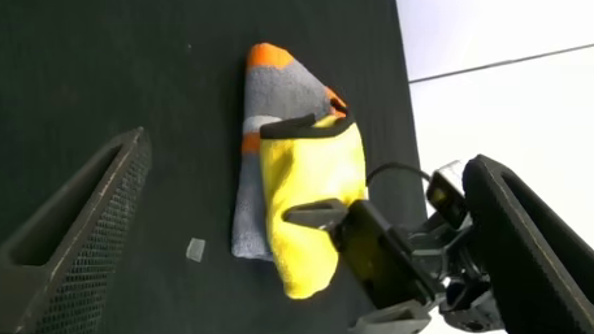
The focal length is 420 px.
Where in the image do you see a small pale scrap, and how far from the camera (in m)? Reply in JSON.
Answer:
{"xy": [196, 248], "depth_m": 0.319}

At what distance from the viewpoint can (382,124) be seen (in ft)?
2.389

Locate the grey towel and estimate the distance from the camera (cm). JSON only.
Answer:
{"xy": [263, 116], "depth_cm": 37.0}

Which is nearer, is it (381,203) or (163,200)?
(163,200)

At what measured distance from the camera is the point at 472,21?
0.836 metres

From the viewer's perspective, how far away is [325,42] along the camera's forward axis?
563mm

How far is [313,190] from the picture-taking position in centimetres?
35.7

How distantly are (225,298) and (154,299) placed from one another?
0.250 feet

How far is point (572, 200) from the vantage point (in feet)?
2.701

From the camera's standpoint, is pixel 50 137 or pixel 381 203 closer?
pixel 50 137

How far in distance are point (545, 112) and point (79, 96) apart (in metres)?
0.827

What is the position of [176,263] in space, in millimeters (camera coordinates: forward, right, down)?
(299, -88, 70)

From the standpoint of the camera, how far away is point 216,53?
0.365 m

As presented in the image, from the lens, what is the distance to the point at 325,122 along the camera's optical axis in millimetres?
377

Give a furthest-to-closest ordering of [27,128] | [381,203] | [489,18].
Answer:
[489,18], [381,203], [27,128]

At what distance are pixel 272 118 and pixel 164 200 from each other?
0.125 meters

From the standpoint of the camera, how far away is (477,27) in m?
0.835

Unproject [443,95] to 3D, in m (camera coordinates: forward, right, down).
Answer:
(0.885, 0.298, -0.146)

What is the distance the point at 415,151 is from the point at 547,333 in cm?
82.1
